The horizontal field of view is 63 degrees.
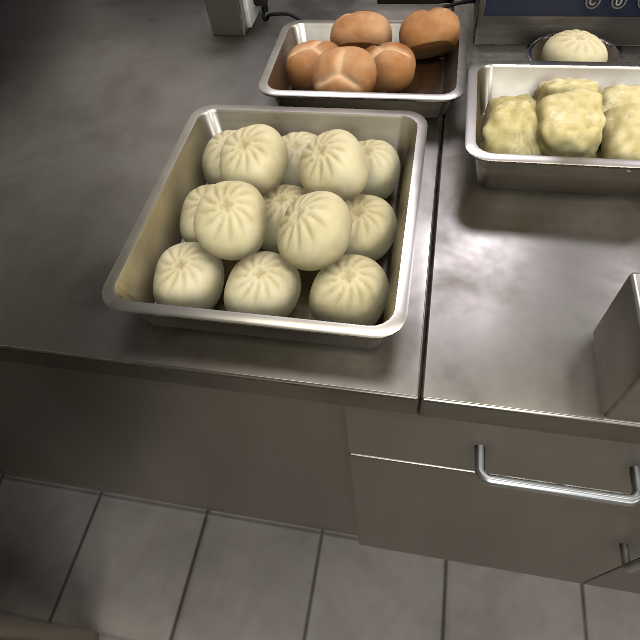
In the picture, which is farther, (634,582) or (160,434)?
(634,582)

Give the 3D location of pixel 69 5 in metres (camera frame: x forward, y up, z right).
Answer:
(1.015, 0.612, -0.487)

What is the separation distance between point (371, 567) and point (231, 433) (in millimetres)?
683

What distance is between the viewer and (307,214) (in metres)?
0.511

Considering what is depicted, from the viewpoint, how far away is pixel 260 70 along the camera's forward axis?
2.717ft

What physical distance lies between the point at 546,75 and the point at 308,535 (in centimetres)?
109.2

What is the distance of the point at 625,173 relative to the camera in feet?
1.886

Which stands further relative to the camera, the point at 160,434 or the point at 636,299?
the point at 160,434

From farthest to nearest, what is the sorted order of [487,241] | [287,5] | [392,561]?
[392,561]
[287,5]
[487,241]

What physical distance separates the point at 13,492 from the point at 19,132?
1043 millimetres

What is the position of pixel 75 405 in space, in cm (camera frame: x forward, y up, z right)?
(77.7, -12.7, -36.4)

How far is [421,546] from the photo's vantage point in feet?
3.475

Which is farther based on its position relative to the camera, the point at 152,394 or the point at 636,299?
the point at 152,394

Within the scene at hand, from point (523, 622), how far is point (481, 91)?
109.3cm

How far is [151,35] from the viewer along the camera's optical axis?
3.021ft

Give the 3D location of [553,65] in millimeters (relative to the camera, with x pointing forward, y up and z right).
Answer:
(664, 324, 297)

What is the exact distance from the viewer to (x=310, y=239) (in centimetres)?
50.4

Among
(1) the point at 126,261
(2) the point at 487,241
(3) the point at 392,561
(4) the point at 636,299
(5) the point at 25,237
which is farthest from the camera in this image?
(3) the point at 392,561

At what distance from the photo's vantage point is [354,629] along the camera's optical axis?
116.5 cm

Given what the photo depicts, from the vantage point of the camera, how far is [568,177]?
59.5 cm

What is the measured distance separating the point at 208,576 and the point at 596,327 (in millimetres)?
1103

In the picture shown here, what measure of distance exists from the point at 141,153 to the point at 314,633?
105.9 centimetres

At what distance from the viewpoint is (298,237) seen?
0.509 m
